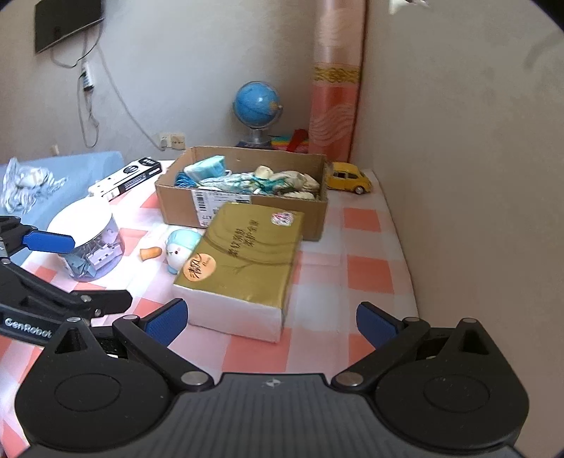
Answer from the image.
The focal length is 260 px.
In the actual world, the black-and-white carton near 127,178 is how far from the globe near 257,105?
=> 28.5 in
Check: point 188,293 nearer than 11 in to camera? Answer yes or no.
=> yes
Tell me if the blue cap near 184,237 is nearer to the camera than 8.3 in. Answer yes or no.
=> no
